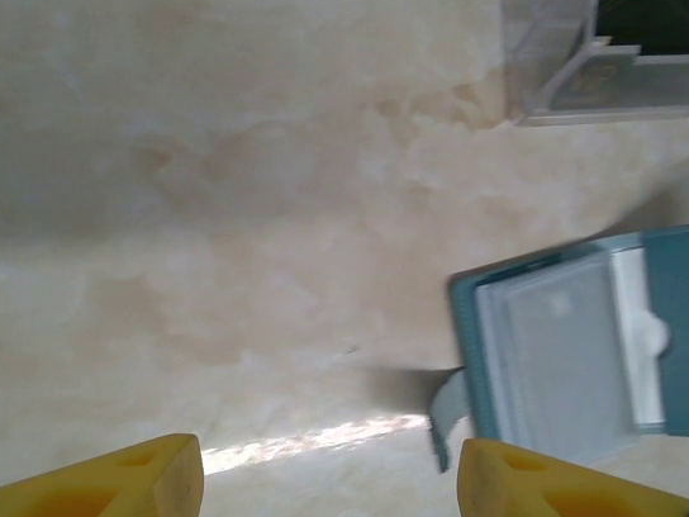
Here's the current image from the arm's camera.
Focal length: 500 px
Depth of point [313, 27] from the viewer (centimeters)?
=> approximately 20.0 cm
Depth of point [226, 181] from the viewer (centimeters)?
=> approximately 19.4 cm
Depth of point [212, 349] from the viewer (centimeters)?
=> approximately 19.6 cm
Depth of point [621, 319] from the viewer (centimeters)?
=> approximately 23.6 cm
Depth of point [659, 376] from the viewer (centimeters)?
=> approximately 24.4 cm
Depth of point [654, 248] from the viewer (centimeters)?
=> approximately 23.4 cm
